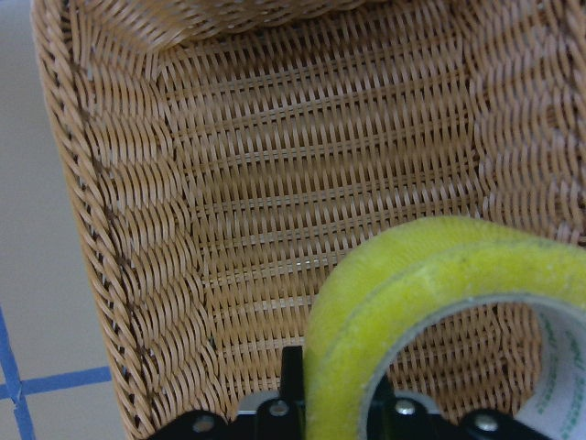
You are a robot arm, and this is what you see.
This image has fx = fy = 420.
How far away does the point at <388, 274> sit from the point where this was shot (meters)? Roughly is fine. 0.13 meters
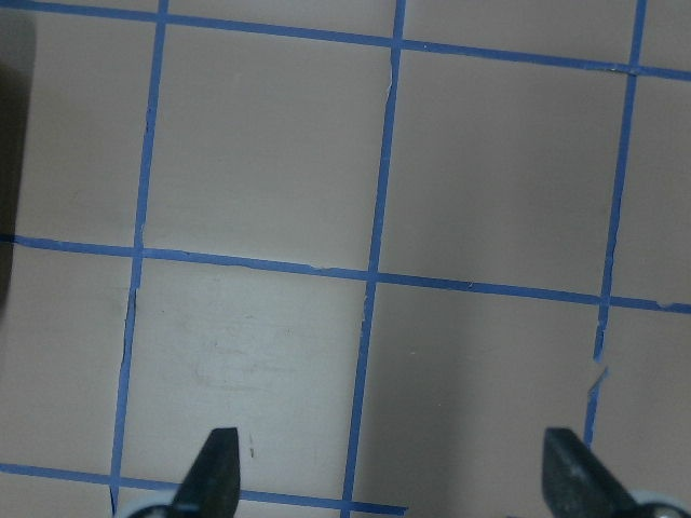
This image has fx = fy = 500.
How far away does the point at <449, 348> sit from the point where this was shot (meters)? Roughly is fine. 0.52 meters
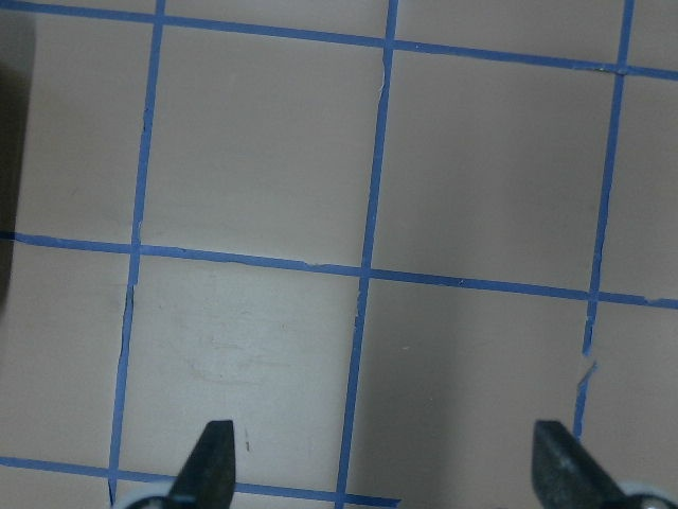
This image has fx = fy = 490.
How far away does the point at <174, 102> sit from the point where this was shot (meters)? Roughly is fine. 0.51 meters
